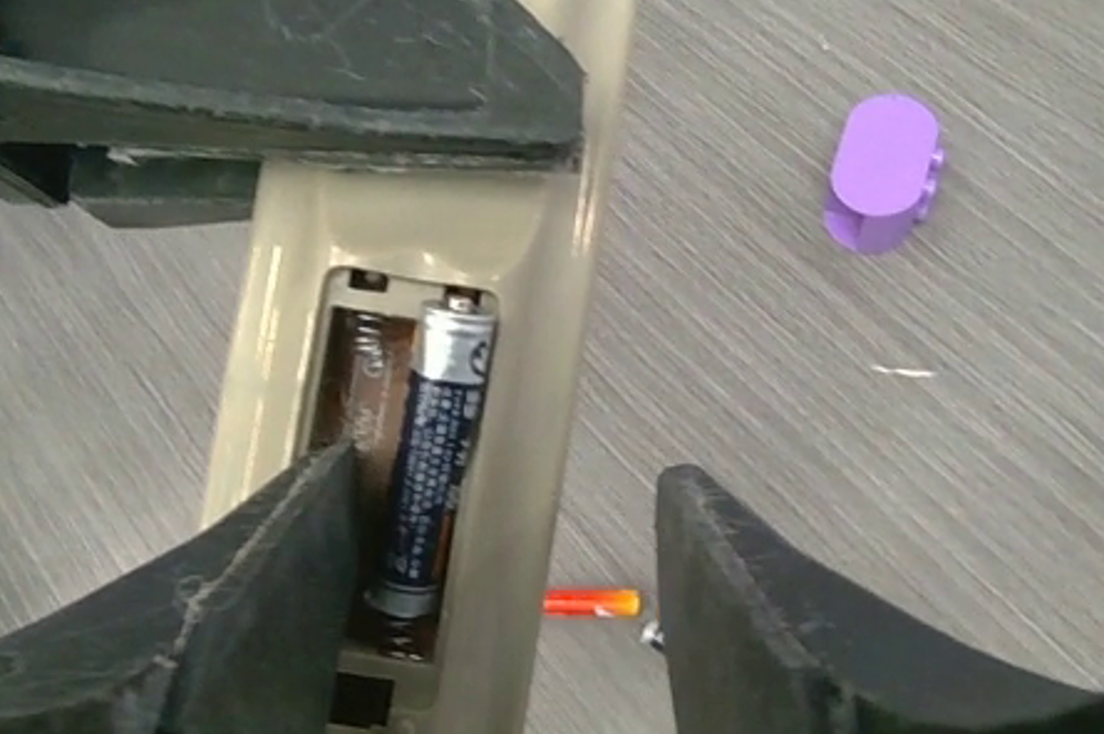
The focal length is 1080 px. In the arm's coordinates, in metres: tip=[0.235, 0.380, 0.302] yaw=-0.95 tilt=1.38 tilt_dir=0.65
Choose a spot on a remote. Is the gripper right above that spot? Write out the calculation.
Remote: at (549, 360)
Where the gripper would land: (500, 481)
Offset right in the picture ≈ 0.008 m
Offset up in the picture ≈ 0.014 m
Picture right, in the arm's axes = (cos(yaw), sin(yaw)) = (cos(-0.95), sin(-0.95)) = (0.582, -0.813)
Picture up, in the arm's axes = (-sin(yaw), cos(yaw)) = (0.813, 0.582)
Move = offset right × picture right + offset up × picture up = 0.008 × (0.582, -0.813) + 0.014 × (0.813, 0.582) = (0.016, 0.002) m
New position = tip + move = (0.235, 0.380) + (0.016, 0.002) = (0.251, 0.382) m
Length of the move = √(0.016² + 0.002²) = 0.016 m
Lined up (within 0.02 m)? 0.016 < 0.02, so yes
